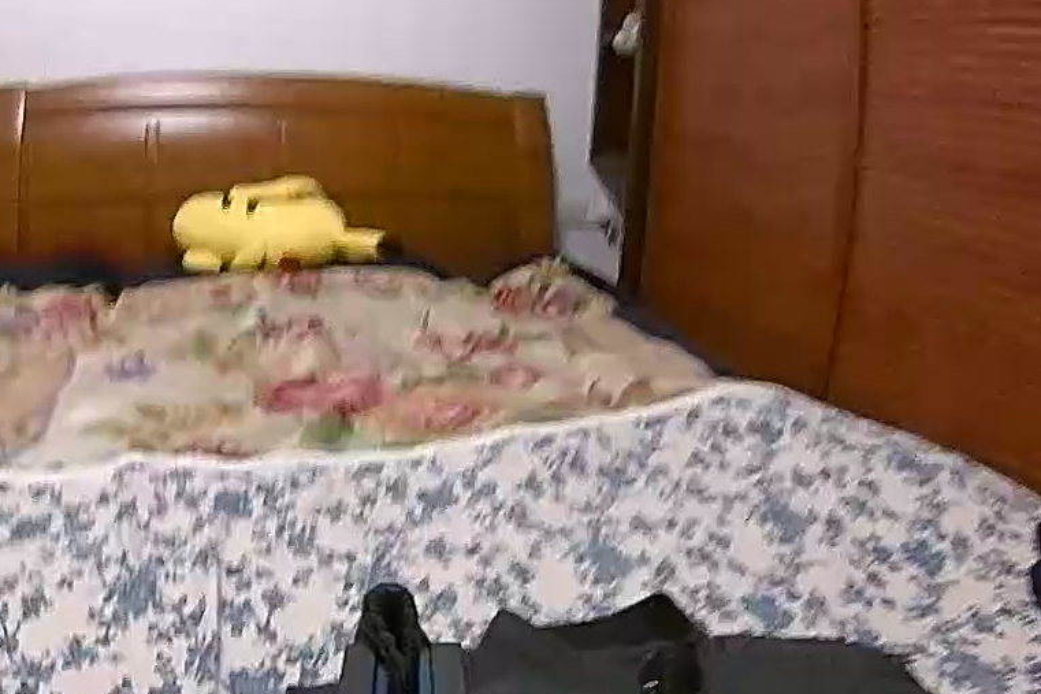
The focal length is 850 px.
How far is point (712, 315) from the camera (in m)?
1.606
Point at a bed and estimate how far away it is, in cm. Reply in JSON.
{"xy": [99, 639], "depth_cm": 59.3}
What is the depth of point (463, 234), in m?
2.034
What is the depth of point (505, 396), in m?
1.219
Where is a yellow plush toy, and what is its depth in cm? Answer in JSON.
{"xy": [277, 225], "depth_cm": 175.4}
